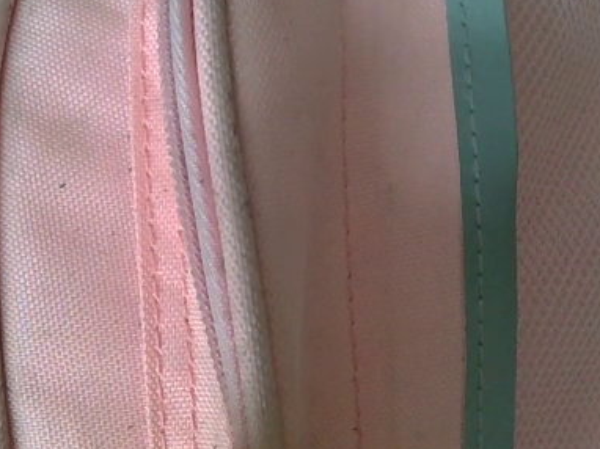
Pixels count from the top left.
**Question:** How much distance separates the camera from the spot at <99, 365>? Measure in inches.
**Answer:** 3.9 inches.

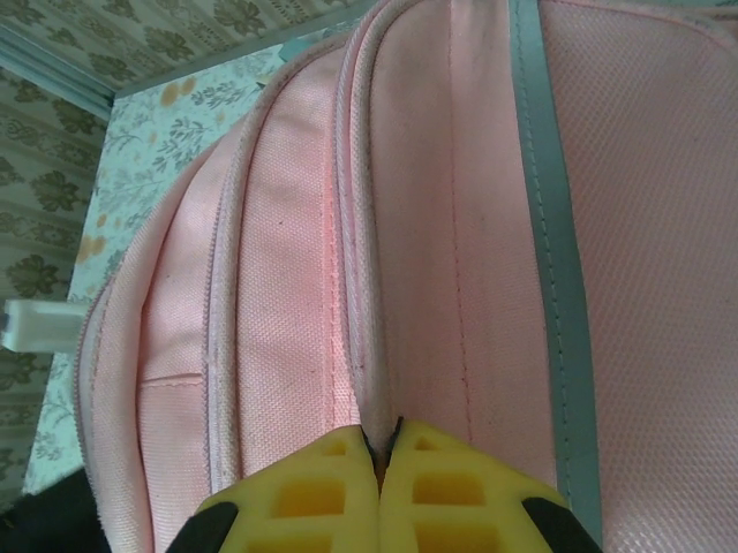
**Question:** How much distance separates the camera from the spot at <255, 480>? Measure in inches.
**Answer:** 2.7 inches.

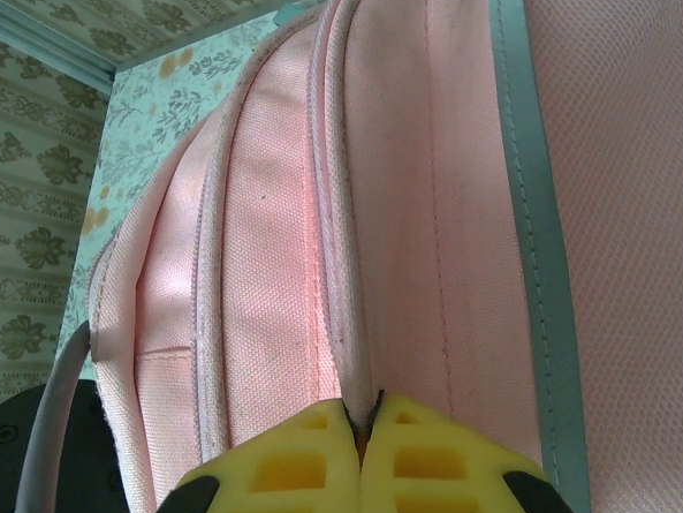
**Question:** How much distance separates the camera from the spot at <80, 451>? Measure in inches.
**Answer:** 5.8 inches.

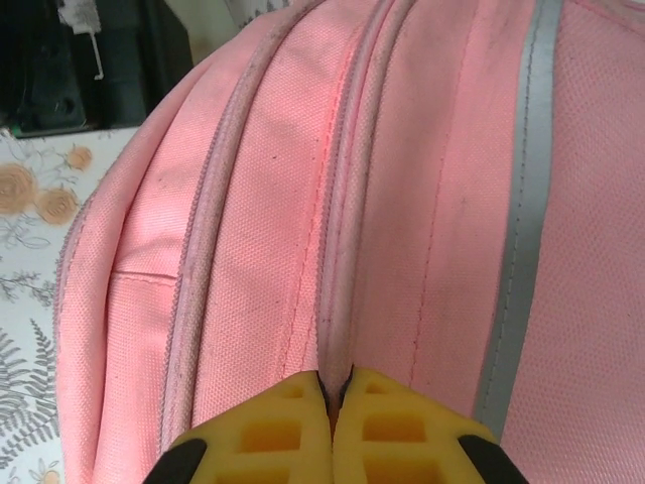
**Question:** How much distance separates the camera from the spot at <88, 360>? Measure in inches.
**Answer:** 4.9 inches.

